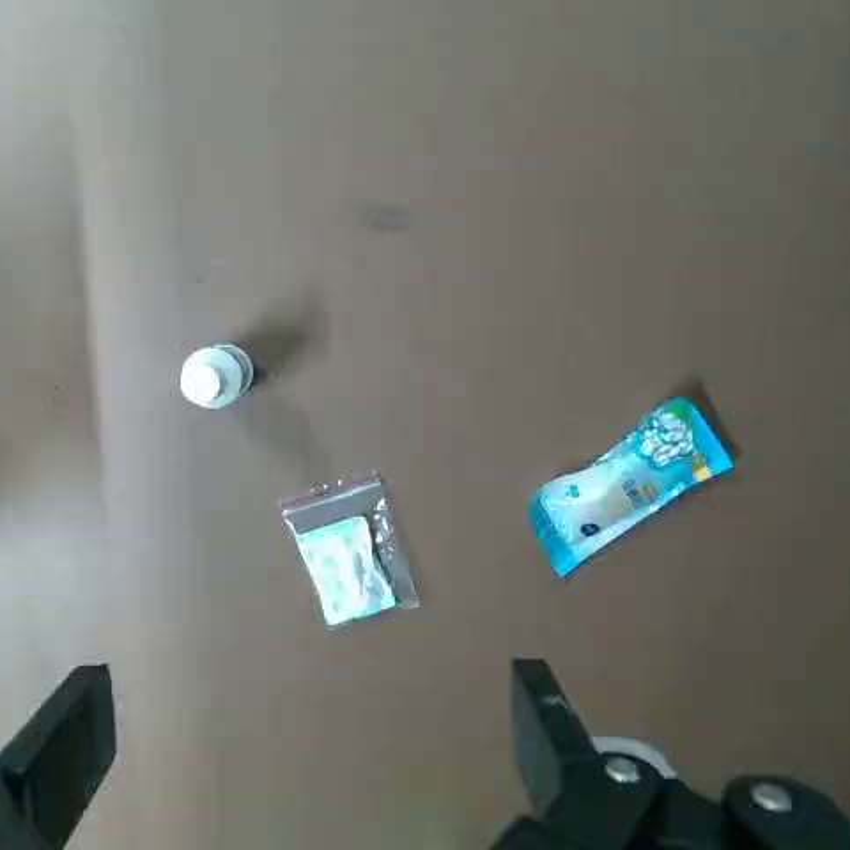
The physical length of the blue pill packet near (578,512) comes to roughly 17.1 cm.
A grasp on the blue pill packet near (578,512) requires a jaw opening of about 6.6 cm.
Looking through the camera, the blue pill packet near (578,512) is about 59.1 cm away.
